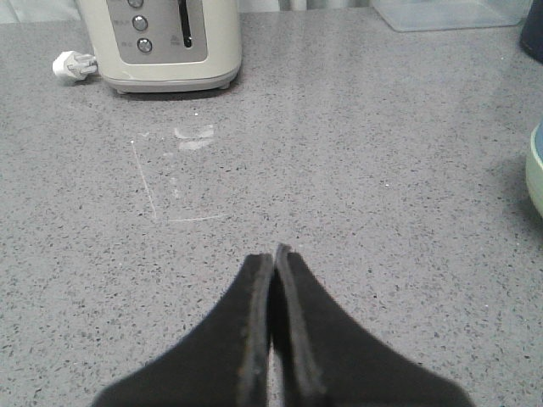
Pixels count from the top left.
Query: How far back from the lens is the surface at 501,282?
Result: ~27 cm
Query: In this picture, how far from the camera is the surface at 410,314?
Result: ~26 cm
Query: The surface at 162,143 or the surface at 30,365: which one is nearer the camera?
Result: the surface at 30,365
Query: What distance separates the surface at 328,264 from the camera?
Result: ~28 cm
Query: I need the actual distance from the surface at 501,282 to the surface at 410,314, not the on-screen one.
Result: ~7 cm
Query: depth from camera for the surface at 108,359
Result: ~23 cm
Query: Find the distance between the surface at 389,216 and the camera.
Result: ~32 cm
